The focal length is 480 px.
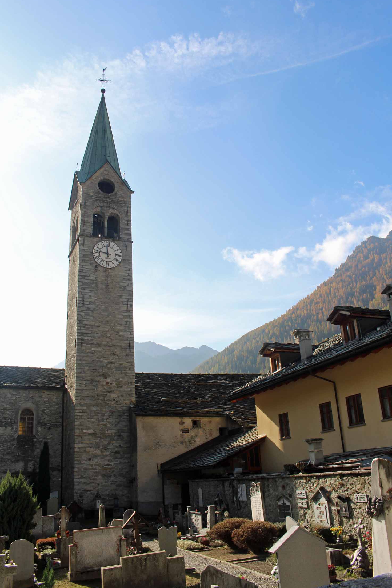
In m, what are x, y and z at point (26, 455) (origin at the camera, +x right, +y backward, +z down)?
(-9.99, -28.09, 9.51)

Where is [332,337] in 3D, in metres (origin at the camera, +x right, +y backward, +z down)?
(6.47, -22.66, 2.05)

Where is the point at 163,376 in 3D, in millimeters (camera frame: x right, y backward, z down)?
(-2365, -34240, 5891)

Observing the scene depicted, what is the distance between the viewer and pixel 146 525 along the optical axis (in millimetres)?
21039

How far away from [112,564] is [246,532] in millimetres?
3914

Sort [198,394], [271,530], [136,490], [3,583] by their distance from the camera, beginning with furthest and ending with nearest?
[198,394]
[136,490]
[271,530]
[3,583]

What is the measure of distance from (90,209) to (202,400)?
14.8 m

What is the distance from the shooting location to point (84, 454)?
87.6ft

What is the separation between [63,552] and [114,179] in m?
25.4

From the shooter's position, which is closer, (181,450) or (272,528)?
(272,528)

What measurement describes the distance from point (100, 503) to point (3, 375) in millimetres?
10199

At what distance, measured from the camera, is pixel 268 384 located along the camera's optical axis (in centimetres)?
2104

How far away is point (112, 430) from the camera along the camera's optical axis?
27.9 m

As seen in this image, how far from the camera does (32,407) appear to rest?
95.8 ft

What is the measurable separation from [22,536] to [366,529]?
11400mm

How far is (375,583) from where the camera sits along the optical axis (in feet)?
13.8

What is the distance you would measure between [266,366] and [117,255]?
2007 inches

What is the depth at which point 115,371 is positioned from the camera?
95.9ft

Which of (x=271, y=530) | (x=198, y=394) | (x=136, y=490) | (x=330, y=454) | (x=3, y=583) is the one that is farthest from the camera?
(x=198, y=394)

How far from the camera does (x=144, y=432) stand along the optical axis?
27325 mm

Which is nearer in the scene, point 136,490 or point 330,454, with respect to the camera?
point 330,454

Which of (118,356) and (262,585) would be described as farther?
(118,356)

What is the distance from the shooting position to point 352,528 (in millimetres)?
12557
